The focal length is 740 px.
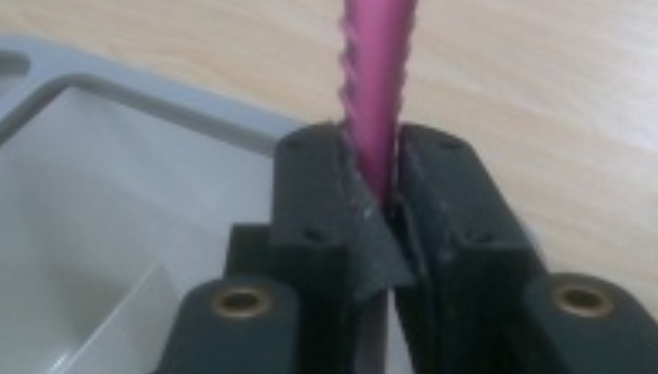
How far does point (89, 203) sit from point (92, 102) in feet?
0.130

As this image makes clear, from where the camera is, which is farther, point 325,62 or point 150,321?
point 325,62

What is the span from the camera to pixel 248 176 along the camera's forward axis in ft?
0.501

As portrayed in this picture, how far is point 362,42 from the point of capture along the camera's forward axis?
9.1 cm

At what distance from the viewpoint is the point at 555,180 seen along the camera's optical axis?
0.875ft

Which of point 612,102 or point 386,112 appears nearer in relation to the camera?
point 386,112

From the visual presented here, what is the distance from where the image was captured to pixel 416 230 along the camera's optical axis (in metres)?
0.088

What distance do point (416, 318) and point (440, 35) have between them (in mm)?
263

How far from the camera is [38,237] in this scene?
0.186 m

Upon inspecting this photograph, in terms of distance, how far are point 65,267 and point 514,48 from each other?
0.684 ft

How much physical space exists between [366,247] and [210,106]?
6.8cm

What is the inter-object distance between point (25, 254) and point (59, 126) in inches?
1.62

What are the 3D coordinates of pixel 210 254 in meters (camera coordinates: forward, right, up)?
(0.193, -0.031, -0.017)

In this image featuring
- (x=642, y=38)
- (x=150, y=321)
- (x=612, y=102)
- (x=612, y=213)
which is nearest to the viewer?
(x=150, y=321)

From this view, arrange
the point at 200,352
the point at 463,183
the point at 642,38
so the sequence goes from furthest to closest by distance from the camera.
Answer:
1. the point at 642,38
2. the point at 463,183
3. the point at 200,352

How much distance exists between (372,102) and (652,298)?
0.172 m

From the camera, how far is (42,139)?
0.533ft

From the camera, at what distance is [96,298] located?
21.9 cm

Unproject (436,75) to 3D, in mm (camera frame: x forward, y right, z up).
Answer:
(312, 46, 48)

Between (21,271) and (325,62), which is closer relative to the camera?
(21,271)

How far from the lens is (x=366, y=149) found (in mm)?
96

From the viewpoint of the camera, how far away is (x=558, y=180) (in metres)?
0.266

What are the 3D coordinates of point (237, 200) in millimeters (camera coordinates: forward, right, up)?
(164, -20, -3)
